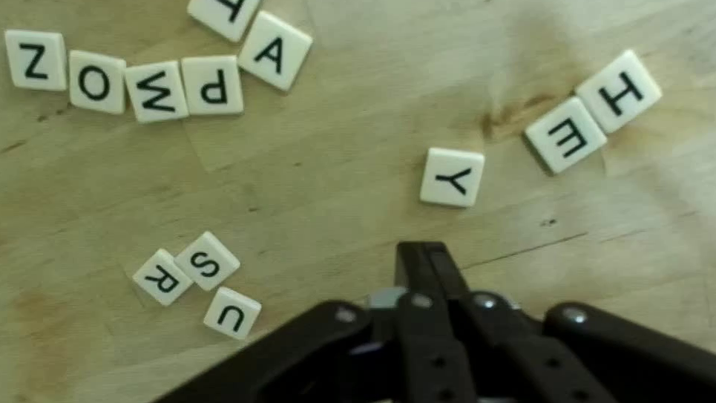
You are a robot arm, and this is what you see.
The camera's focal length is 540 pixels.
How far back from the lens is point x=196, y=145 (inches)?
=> 7.5 in
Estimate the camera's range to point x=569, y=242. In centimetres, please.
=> 19.7 cm
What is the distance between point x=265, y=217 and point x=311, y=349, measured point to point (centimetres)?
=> 10.0 cm
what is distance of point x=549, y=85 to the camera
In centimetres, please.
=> 17.8 cm
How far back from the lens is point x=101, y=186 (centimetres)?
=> 19.8 cm
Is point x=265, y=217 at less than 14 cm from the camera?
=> no
